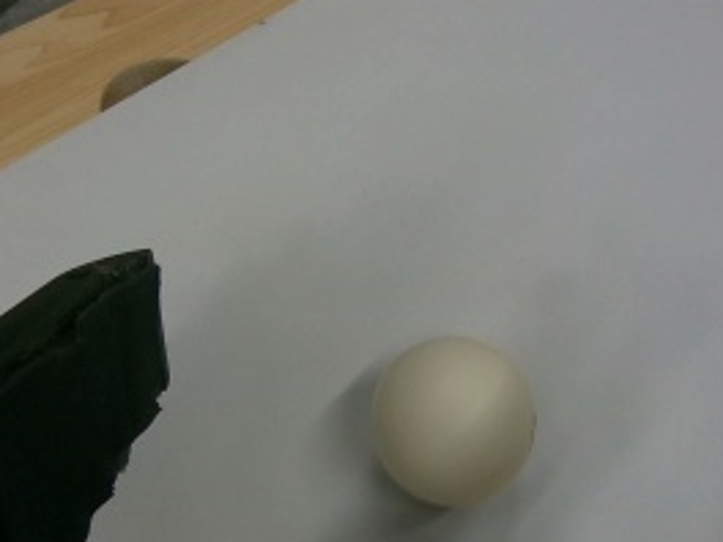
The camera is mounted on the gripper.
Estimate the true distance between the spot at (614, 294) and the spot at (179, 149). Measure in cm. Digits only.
15.9
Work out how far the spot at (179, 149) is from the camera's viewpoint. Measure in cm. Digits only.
21.9
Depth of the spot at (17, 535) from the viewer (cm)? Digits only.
6.3
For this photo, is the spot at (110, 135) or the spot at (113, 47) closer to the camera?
spot at (110, 135)
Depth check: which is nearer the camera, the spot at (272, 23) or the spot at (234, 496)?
spot at (234, 496)
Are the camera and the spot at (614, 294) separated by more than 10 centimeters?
yes
